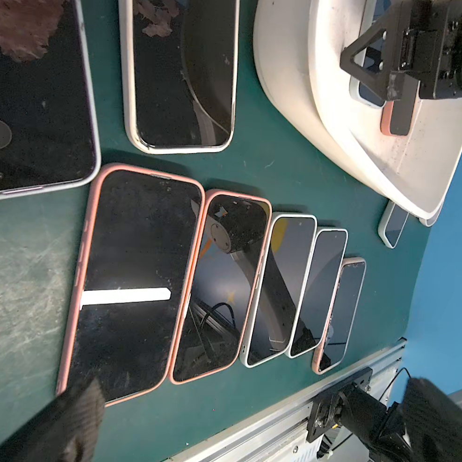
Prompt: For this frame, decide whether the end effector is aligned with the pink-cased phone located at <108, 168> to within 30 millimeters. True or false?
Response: False

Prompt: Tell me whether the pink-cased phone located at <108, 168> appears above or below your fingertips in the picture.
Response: Above

